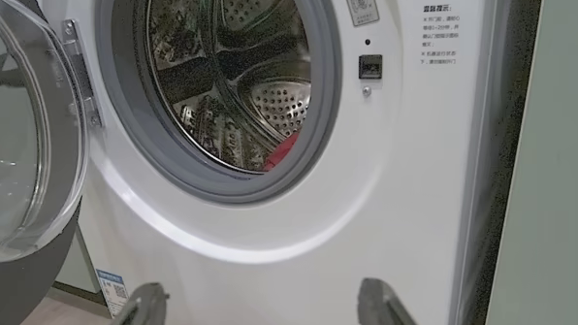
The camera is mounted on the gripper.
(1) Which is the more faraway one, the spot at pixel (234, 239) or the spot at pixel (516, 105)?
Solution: the spot at pixel (234, 239)
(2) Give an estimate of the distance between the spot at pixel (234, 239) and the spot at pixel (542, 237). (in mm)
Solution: 381 millimetres
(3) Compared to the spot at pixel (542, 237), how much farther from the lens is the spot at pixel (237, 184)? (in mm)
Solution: 169 millimetres
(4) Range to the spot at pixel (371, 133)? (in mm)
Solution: 509 millimetres
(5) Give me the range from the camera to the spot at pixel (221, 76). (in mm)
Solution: 953 millimetres
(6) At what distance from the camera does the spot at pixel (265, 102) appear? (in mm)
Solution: 969 millimetres
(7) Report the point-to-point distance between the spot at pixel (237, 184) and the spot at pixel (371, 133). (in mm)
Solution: 206 millimetres
